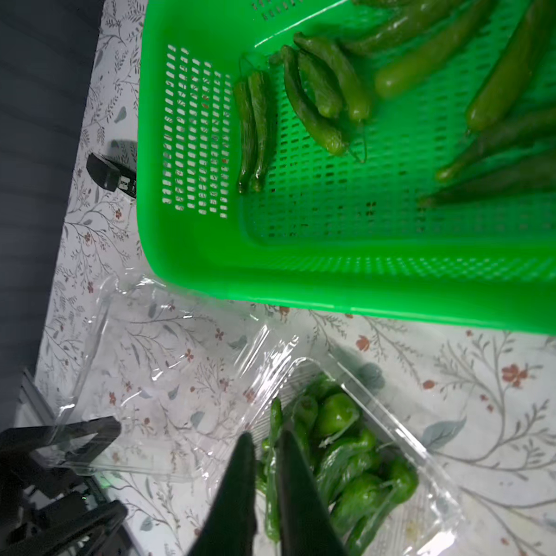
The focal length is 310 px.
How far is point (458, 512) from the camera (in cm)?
8.3
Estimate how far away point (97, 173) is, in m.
0.393
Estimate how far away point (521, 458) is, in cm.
19.7
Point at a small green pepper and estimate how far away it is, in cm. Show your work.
Location: (321, 47)
Opposite edges: (312, 37), (369, 117)
Size in the image = √((369 − 312)² + (117 − 37)²) = 98 px
True size ≈ 7.9 cm
Distance from the camera = focal length × true size / size in the image = 310 × 7.9 / 98 = 25.0 cm
